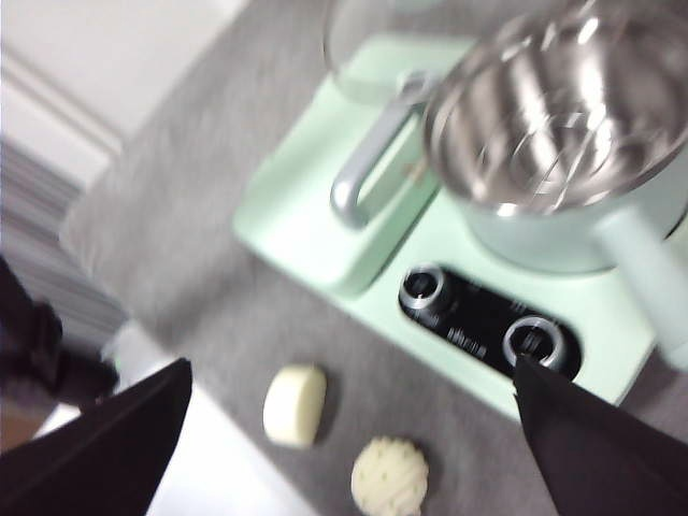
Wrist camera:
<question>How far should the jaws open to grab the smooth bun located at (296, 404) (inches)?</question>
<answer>Something like 1.9 inches.</answer>
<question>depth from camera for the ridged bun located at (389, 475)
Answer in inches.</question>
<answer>It's about 13.4 inches away.</answer>
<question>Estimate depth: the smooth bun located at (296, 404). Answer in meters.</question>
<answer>It's 0.389 meters away.</answer>
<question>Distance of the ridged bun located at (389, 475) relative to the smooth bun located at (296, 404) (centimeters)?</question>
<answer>They're about 9.3 centimeters apart.</answer>
